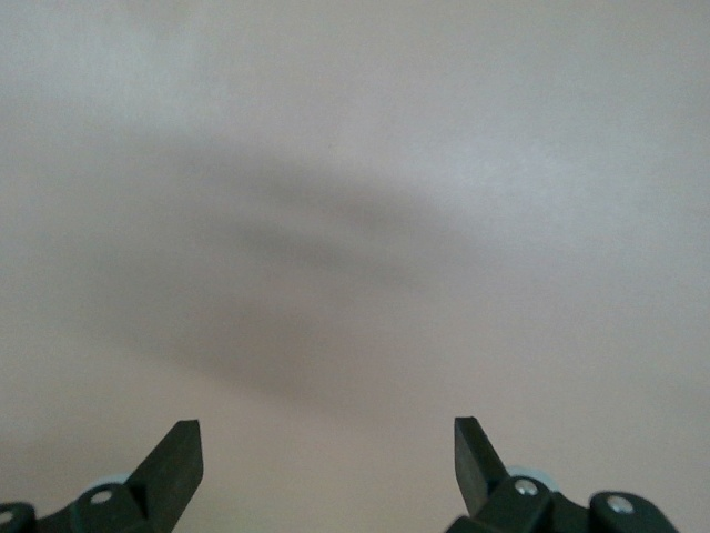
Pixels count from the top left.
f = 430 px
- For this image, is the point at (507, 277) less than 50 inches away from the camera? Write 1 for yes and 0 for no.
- 1
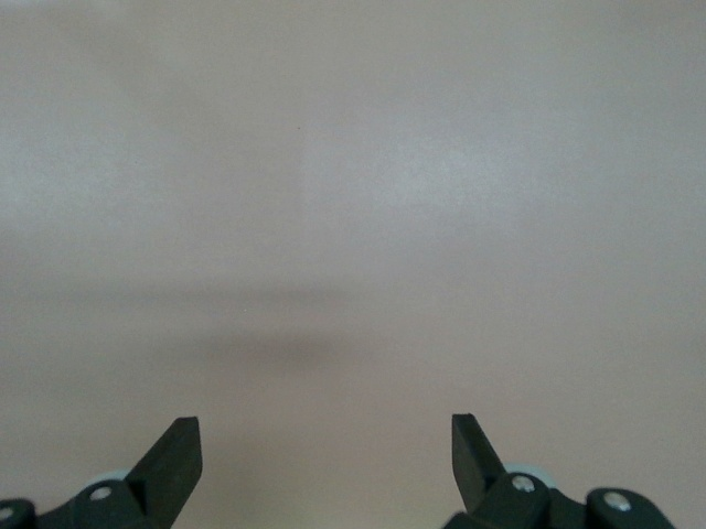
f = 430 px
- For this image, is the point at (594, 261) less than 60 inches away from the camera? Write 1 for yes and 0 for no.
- 1
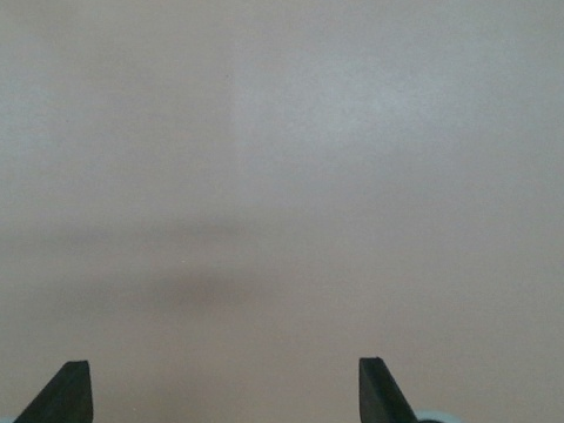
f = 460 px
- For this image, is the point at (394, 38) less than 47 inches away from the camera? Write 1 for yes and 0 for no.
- 1
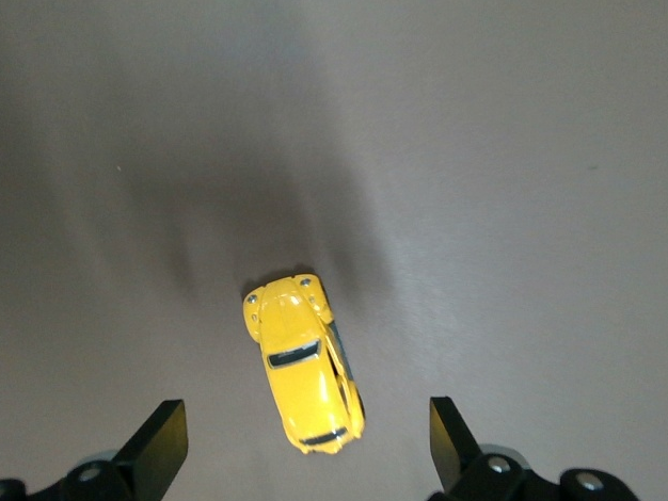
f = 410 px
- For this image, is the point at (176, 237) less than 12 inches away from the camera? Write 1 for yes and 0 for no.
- 1
